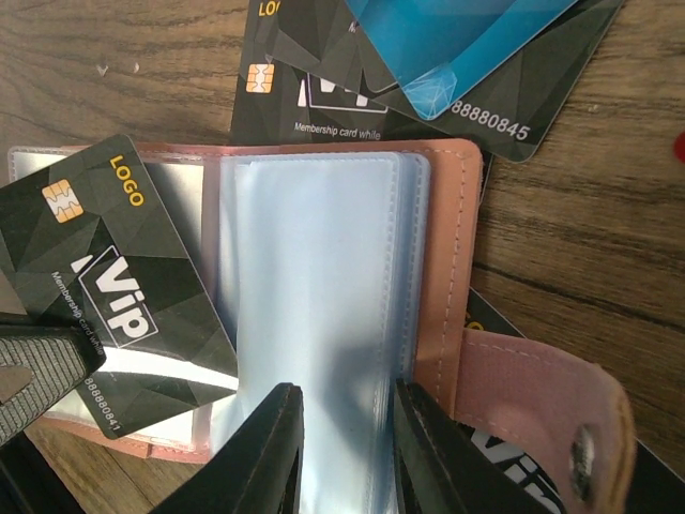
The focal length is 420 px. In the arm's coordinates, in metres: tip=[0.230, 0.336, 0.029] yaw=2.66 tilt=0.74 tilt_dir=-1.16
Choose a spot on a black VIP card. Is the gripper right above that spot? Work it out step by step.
Black VIP card: pixel (93, 257)
Spot straight below the gripper: (354, 404)
Gap right in the picture ≈ -0.078 m
Gap up in the picture ≈ 0.033 m
Picture right, in the arm's axes = (cos(yaw), sin(yaw)) = (cos(2.66), sin(2.66)) = (-0.886, 0.463)
Picture up, in the arm's axes = (-sin(yaw), cos(yaw)) = (-0.463, -0.886)
Move = gap right * picture right + gap up * picture up = -0.078 * (-0.886, 0.463) + 0.033 * (-0.463, -0.886) = (0.054, -0.065) m
New position = tip + move = (0.230, 0.336) + (0.054, -0.065) = (0.284, 0.271) m
Length of the move = sqrt(0.054^2 + (-0.065)^2) = 0.085 m
Lined up (within 0.02 m)? 0.085 >= 0.02, so no
